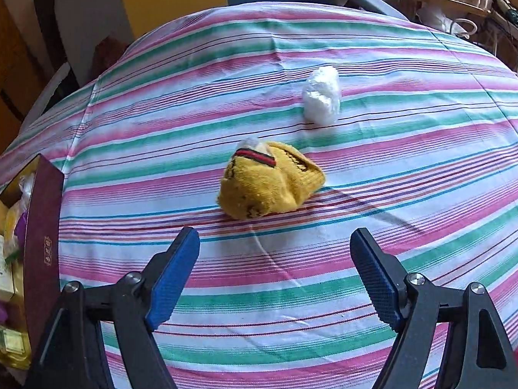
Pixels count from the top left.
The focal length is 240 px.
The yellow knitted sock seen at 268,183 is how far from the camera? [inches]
6.2 in

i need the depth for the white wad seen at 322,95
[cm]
22.1 cm

